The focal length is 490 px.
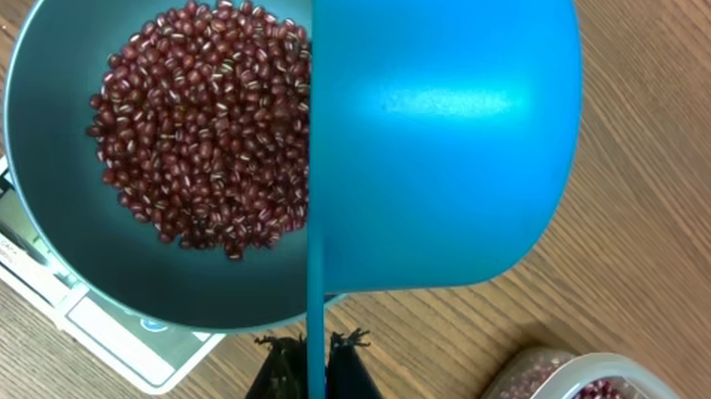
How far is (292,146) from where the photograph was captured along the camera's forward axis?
0.771 feet

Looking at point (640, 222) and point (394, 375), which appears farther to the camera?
point (640, 222)

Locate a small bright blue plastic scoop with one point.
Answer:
(441, 116)

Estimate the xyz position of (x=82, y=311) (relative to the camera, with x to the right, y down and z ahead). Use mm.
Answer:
(-150, 62, 258)

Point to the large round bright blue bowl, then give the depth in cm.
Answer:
[42, 100], 18.4 cm

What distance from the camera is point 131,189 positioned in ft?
0.738

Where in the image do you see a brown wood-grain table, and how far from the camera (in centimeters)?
(689, 87), 35.6 centimeters

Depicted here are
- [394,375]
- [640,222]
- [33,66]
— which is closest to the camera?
[33,66]

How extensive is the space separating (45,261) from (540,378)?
11.53 inches

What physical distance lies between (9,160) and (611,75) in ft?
1.167

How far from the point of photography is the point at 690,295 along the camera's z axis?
1.221 feet

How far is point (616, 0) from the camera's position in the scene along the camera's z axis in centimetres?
33.6

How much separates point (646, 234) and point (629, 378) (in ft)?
0.409

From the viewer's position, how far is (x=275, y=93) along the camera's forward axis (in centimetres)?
23.2

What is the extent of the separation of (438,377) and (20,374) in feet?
0.842

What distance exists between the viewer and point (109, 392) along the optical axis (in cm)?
28.0

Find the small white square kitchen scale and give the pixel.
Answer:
(11, 244)

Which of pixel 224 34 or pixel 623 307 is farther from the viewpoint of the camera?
pixel 623 307

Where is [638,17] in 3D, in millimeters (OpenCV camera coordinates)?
(196, -127, 341)

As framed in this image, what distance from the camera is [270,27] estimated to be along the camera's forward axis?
0.234 meters

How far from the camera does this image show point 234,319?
0.200m
